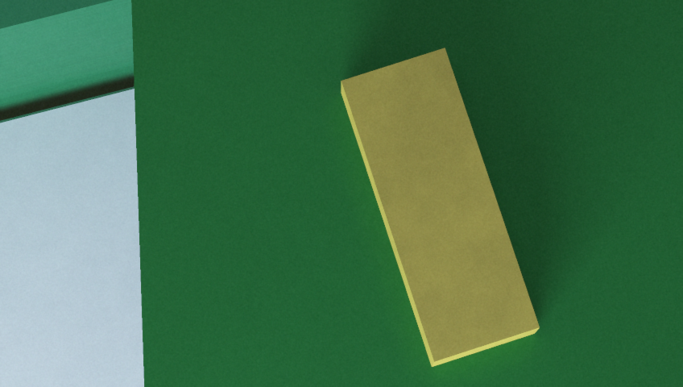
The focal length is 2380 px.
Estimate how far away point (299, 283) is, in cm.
117.5
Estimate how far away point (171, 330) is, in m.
1.171
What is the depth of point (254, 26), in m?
1.196
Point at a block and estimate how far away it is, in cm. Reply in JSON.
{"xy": [438, 207], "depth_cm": 115.2}
